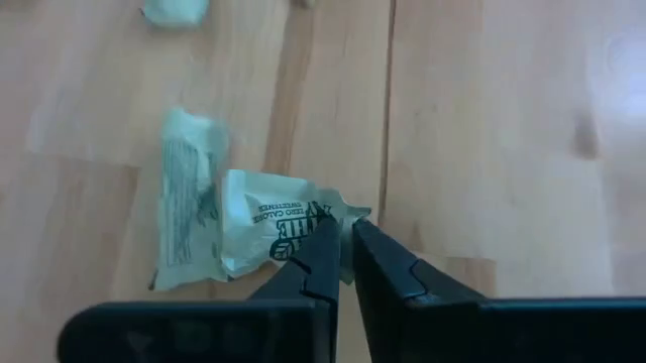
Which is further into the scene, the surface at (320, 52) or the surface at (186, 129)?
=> surface at (320, 52)
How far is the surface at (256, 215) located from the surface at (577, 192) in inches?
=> 4.8
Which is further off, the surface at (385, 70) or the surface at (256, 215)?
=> surface at (385, 70)
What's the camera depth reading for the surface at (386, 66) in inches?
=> 5.3
